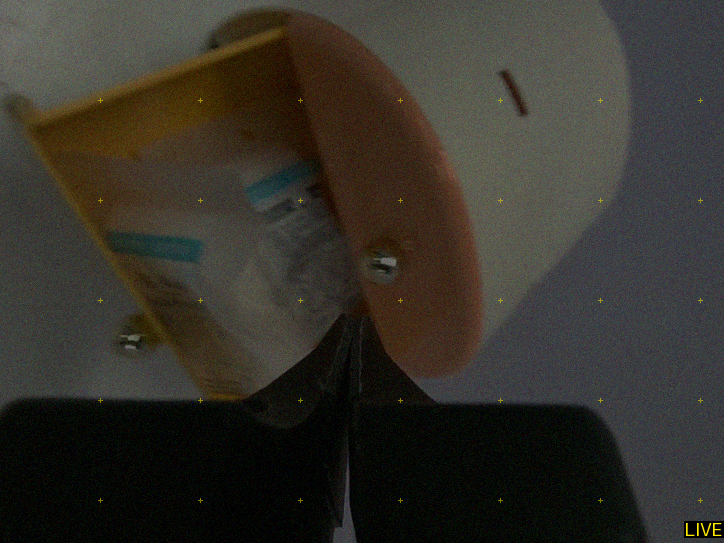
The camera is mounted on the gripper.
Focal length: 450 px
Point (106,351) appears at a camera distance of 33.8 centimetres.
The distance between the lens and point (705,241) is 36.4 centimetres.
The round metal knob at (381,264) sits 21.5 centimetres from the camera.
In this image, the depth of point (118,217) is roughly 20.5 centimetres.
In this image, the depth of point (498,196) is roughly 18.5 centimetres.
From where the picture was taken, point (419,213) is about 19.5 centimetres away.
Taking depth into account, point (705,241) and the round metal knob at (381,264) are 31.1 centimetres apart.
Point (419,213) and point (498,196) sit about 3.4 centimetres from each other.
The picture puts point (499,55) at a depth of 19.4 centimetres.
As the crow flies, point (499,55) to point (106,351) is 33.6 centimetres.
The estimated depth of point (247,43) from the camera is 18.8 centimetres.
